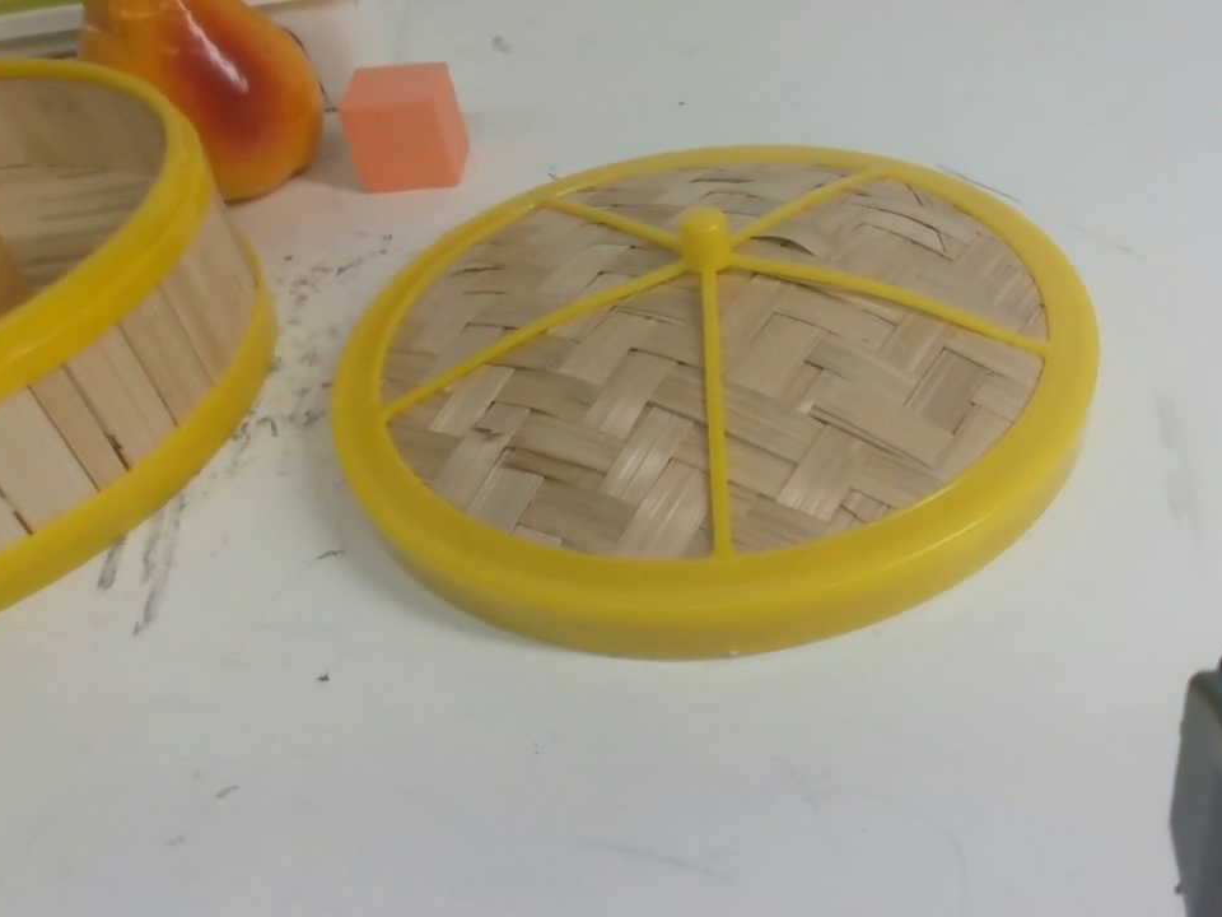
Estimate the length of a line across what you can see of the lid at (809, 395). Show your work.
Real size ≈ 21.0 cm
Edges: (336, 427), (1093, 376)
Size in pixels = √((1093 - 336)² + (427 - 376)²) = 759 px
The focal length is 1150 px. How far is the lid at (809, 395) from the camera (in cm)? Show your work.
Distance from the camera = focal length · real size / size in pixels = 1150 · 21.0 / 759 = 31.8 cm
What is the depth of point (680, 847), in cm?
24.4
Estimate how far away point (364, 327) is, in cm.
35.7
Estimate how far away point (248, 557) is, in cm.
31.9
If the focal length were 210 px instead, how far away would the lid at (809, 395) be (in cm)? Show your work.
Distance from the camera = focal length · real size / size in pixels = 210 · 21.0 / 759 = 5.8 cm
